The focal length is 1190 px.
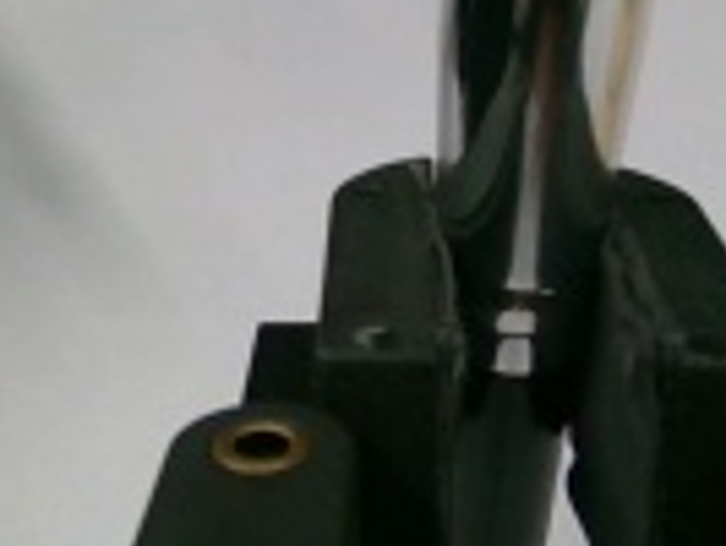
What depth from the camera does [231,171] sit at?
0.321 metres

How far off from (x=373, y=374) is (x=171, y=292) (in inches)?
9.06

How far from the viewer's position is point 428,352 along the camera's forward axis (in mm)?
67

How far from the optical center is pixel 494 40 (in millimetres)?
68

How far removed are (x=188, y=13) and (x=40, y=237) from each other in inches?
4.06

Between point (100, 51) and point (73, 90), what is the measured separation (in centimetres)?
1.9

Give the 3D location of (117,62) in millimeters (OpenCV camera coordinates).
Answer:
(-76, -65, 363)

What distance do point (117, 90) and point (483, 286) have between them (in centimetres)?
28.9

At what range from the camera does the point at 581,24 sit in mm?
67

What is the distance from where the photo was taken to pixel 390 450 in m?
0.068

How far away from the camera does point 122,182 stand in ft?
1.059

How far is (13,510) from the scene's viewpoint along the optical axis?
0.254 metres

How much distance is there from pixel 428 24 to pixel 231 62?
6.1 cm

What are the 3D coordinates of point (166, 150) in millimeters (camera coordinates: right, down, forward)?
(-55, -35, 330)

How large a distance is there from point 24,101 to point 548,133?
310 millimetres

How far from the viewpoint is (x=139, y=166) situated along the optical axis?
32.7 cm

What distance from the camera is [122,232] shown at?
0.309 m

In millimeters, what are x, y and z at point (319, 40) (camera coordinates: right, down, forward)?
(-13, -71, 358)
